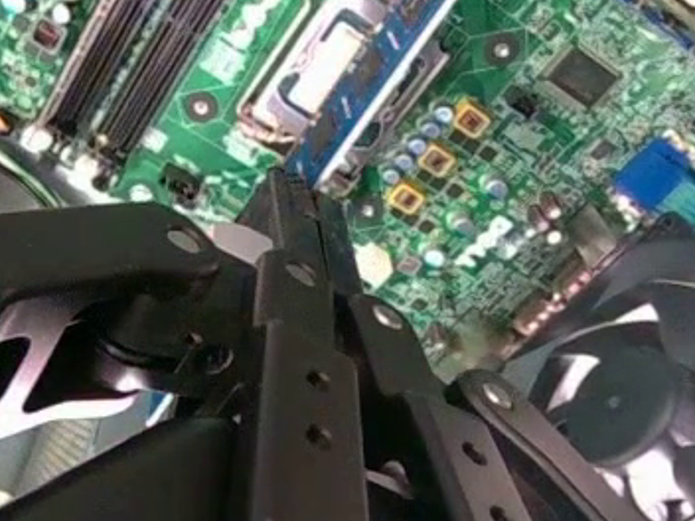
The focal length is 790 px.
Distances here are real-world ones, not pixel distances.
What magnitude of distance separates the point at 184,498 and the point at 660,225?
214 mm

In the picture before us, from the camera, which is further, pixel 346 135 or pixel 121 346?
pixel 346 135

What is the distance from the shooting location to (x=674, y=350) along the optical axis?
0.775 feet

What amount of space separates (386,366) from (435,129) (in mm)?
179

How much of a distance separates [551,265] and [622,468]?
116 mm

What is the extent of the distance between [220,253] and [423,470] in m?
0.05

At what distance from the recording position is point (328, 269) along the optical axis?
0.454 ft

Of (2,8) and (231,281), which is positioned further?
(2,8)

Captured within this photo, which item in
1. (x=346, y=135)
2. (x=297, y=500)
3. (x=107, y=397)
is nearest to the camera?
(x=297, y=500)

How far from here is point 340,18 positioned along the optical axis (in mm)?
262

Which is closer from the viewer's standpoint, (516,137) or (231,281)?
(231,281)

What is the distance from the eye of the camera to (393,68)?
0.573 ft

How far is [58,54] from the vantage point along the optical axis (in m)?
0.26

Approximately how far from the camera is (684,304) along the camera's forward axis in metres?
0.24

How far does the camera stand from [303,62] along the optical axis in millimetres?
268

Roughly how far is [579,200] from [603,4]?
0.239 ft

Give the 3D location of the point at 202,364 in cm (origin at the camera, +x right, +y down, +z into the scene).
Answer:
(-2.1, 1.5, 10.9)

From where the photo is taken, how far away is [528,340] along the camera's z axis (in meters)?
0.28

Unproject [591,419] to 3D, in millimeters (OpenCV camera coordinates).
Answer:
(70, 47, 239)

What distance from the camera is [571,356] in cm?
27.1

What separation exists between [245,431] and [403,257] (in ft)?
0.78

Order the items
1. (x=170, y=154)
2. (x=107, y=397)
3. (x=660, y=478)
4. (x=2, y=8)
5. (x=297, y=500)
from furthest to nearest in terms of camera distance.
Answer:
(x=170, y=154) > (x=2, y=8) > (x=660, y=478) > (x=107, y=397) > (x=297, y=500)

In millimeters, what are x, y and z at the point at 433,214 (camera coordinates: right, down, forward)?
(32, -18, 310)
